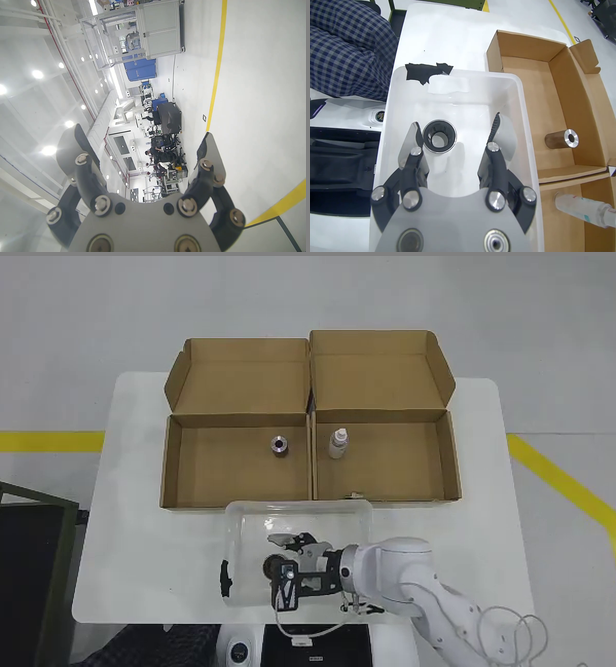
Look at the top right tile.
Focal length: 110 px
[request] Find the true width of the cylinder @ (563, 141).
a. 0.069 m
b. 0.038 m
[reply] b
